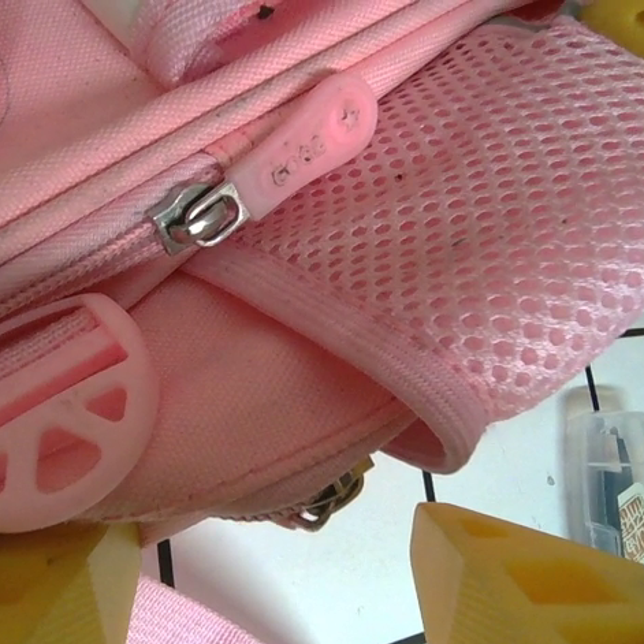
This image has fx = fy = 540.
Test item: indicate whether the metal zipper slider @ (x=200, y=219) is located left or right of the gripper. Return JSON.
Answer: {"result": "left"}
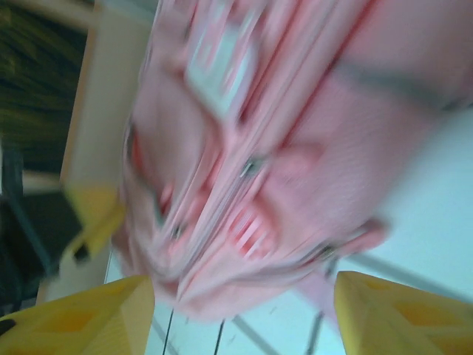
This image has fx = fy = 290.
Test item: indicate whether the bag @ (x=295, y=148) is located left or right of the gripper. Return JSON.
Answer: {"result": "right"}
